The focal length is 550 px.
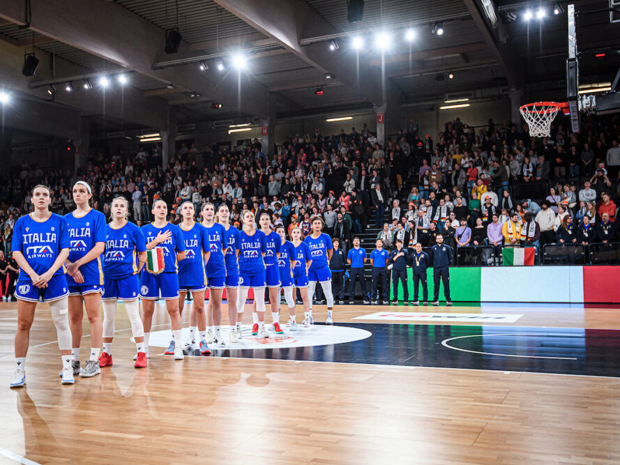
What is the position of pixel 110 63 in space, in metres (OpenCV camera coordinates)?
(-8.46, -7.16, 23.56)

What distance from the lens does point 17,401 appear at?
5030 millimetres

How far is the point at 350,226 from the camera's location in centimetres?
1829

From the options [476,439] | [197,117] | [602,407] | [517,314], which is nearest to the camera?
[476,439]

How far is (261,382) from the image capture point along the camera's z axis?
5.60m

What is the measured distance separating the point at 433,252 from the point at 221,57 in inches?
384

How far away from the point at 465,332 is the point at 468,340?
101 centimetres

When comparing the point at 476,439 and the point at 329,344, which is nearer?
the point at 476,439

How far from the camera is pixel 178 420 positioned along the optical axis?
4.26 m

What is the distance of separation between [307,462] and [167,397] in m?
2.16

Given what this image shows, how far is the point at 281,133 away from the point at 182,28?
1235 cm

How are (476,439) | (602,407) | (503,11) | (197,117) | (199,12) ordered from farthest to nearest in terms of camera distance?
(197,117) → (199,12) → (503,11) → (602,407) → (476,439)

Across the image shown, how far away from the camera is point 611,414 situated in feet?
13.7

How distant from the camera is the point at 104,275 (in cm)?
646

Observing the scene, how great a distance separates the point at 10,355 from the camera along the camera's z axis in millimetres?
7839

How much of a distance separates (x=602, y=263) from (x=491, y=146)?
24.8 feet

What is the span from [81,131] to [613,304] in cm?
2681

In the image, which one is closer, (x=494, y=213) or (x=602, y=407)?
(x=602, y=407)

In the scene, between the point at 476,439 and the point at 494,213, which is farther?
the point at 494,213

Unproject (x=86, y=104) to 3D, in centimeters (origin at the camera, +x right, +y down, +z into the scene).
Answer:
(-995, -571, 2472)

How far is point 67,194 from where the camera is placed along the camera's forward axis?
2746 cm

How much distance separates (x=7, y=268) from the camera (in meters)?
19.9

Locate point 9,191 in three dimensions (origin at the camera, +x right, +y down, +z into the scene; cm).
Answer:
(-1574, -216, 2919)
